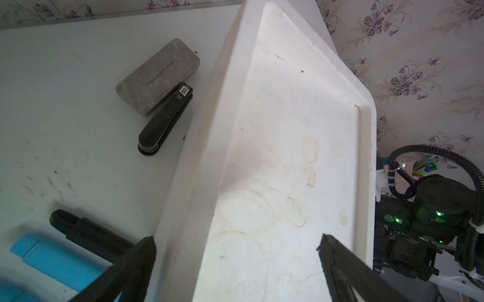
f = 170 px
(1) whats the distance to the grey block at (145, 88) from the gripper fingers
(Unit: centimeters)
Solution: 31.6
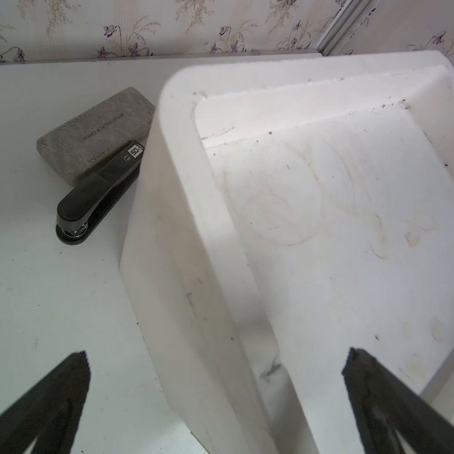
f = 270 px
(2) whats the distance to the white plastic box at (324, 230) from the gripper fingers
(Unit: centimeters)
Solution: 9.4
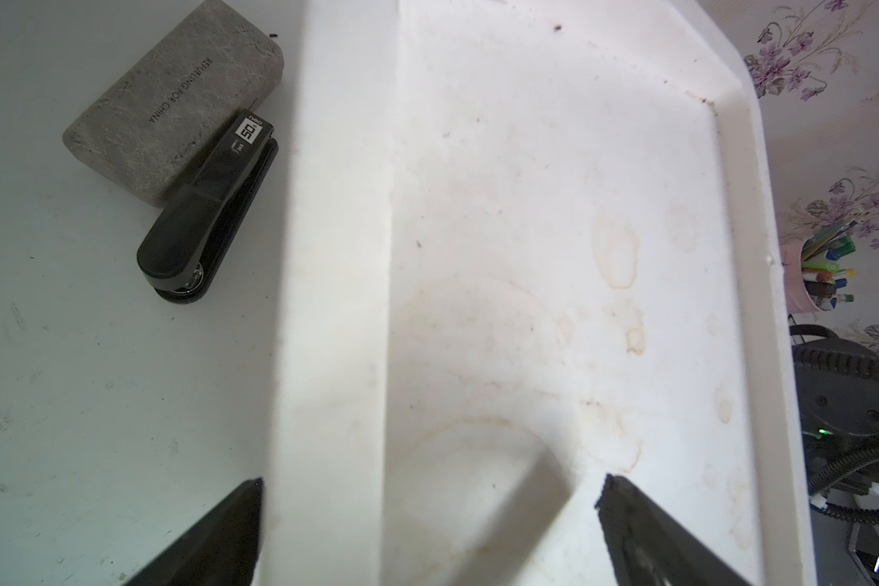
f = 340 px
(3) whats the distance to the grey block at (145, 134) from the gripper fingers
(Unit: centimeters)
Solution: 30.7
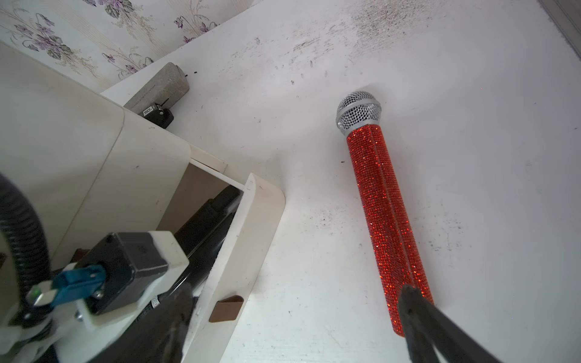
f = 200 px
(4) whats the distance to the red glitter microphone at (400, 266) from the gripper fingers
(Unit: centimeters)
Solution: 13.0
